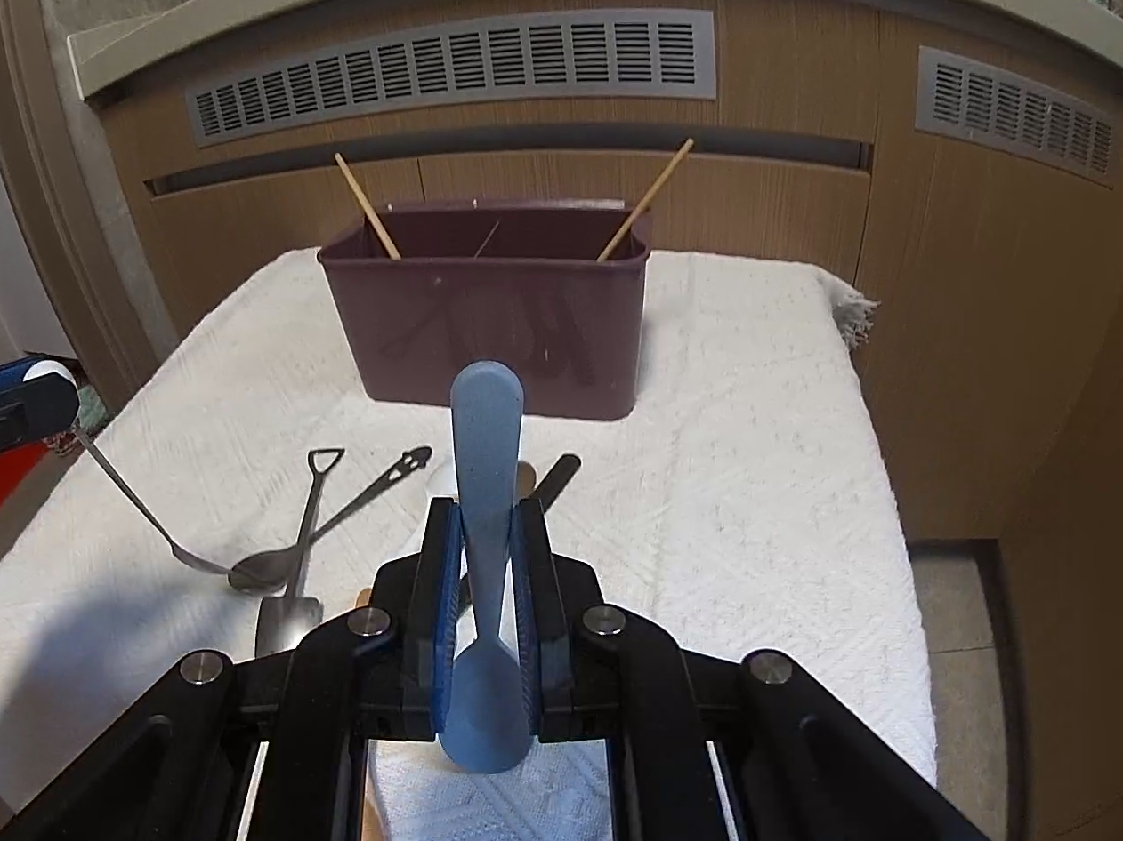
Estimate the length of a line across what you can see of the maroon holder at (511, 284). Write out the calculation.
Real span ≈ 17.8 cm
Edges: (332, 293), (642, 314)
Apparent span = sqrt((642 - 332)^2 + (314 - 293)^2) = 311 px
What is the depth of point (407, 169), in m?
0.536
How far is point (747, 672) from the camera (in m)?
0.065
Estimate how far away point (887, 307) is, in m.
0.444
